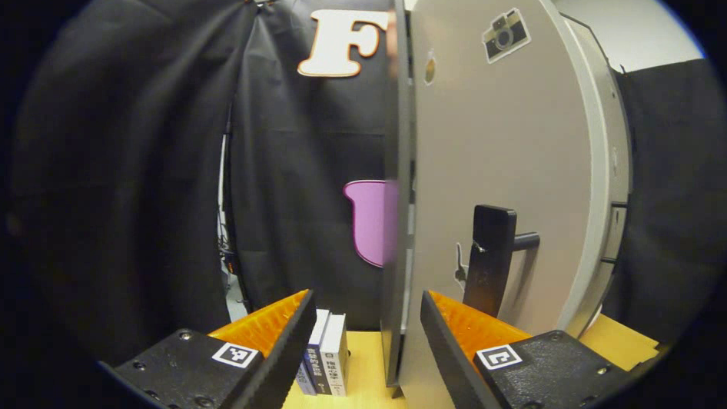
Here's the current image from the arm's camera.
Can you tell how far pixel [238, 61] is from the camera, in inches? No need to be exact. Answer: 20 inches
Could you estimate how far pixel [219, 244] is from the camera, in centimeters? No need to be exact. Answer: 63 centimeters
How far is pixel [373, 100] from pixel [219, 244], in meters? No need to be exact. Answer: 0.64 meters
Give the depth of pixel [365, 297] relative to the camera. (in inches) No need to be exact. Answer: 29 inches
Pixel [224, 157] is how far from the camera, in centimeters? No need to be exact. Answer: 58 centimeters
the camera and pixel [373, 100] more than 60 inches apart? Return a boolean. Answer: false
